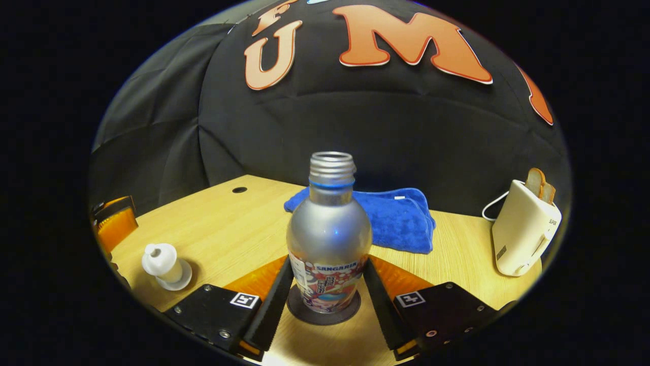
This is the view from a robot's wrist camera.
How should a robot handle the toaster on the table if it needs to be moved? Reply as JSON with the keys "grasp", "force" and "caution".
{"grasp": "hold the outer body by its sides", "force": "gentle but firm", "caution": "keep it upright so the bread stays in, and avoid pulling the cord"}
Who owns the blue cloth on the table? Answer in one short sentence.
The photo doesn't show who owns the cloth, so I can't tell.
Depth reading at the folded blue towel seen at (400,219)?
0.315 m
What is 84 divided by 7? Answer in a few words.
It is 12.
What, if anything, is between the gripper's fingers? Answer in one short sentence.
A silver bottle with an open, threaded neck is between the gripper's fingers.
